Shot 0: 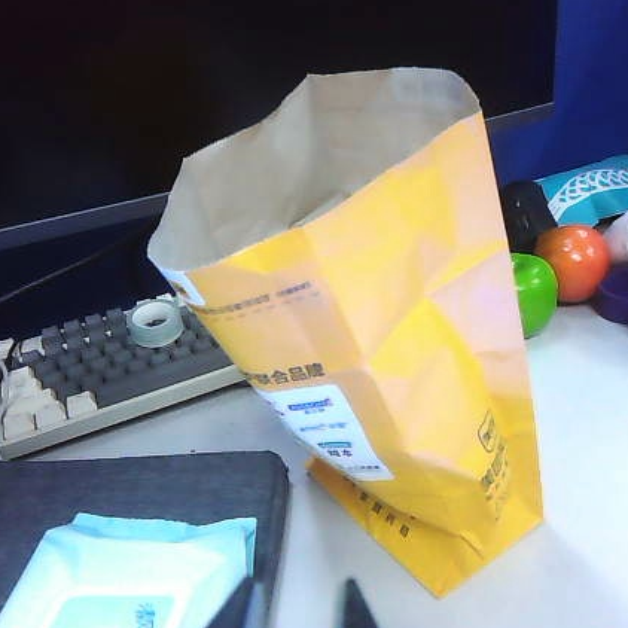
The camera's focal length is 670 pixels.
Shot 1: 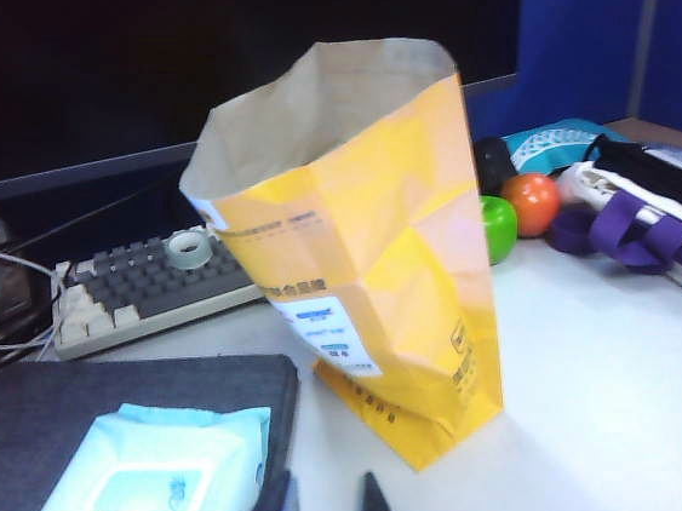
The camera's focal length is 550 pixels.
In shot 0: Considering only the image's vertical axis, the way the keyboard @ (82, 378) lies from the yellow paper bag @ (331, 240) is down.
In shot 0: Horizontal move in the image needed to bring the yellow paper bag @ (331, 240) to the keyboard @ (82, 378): left.
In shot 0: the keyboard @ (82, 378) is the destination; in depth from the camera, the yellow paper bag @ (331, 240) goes farther
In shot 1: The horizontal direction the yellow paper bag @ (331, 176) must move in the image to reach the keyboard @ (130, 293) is left.
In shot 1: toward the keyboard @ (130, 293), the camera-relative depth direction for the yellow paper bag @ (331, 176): farther
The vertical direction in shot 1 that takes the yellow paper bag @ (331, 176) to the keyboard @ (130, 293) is down.
